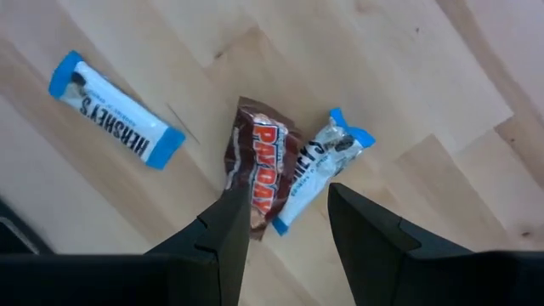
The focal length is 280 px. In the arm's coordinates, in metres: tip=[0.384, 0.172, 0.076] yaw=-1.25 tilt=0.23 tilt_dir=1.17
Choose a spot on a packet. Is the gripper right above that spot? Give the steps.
Packet: at (263, 147)
Going straight down, the gripper lands at: (305, 160)
Offset right in the picture ≈ -0.023 m
Offset up in the picture ≈ 0.010 m
Picture right, in the arm's axes = (cos(yaw), sin(yaw)) = (cos(-1.25), sin(-1.25)) = (0.315, -0.949)
Picture up, in the arm's axes = (-sin(yaw), cos(yaw)) = (0.949, 0.315)
Move = offset right × picture right + offset up × picture up = -0.023 × (0.315, -0.949) + 0.010 × (0.949, 0.315) = (0.002, 0.025) m
Goal = tip + move = (0.384, 0.172) + (0.002, 0.025) = (0.386, 0.197) m
Length of the move = √(0.002² + 0.025²) = 0.025 m
Lined up (within 0.02 m)? 0.025 ≥ 0.02, so no
